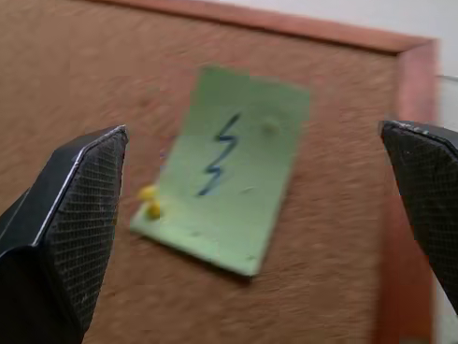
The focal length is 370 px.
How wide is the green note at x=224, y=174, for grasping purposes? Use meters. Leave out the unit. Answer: 0.05
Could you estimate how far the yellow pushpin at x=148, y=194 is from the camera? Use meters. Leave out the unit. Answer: 0.15
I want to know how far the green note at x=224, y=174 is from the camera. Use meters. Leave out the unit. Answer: 0.15
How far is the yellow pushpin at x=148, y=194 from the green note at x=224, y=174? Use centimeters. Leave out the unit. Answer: 3
